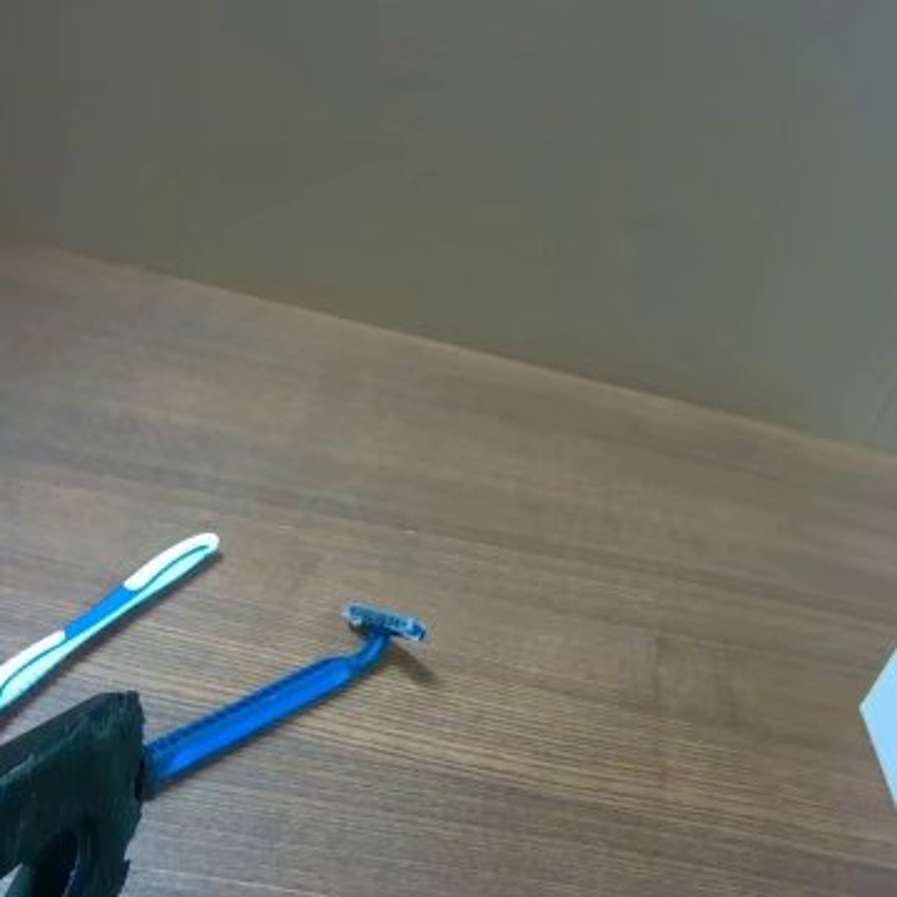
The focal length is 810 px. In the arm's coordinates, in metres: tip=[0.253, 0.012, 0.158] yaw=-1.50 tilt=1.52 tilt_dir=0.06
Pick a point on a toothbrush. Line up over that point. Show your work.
Toothbrush: pixel (3, 683)
Spot straight below the gripper: below the picture
Gap right in the picture ≈ -0.145 m
Gap up in the picture ≈ 0.131 m
Picture right, in the arm's axes = (cos(yaw), sin(yaw)) = (cos(-1.50), sin(-1.50)) = (0.071, -0.997)
Picture up, in the arm's axes = (-sin(yaw), cos(yaw)) = (0.997, 0.071)
Move = gap right × picture right + gap up × picture up = -0.145 × (0.071, -0.997) + 0.131 × (0.997, 0.071) = (0.120, 0.154) m
New position = tip + move = (0.253, 0.012) + (0.120, 0.154) = (0.373, 0.166) m
Distance to move = √(0.120² + 0.154²) = 0.195 m
Lined up already (within 0.02 m)? 0.195 ≥ 0.02, so no
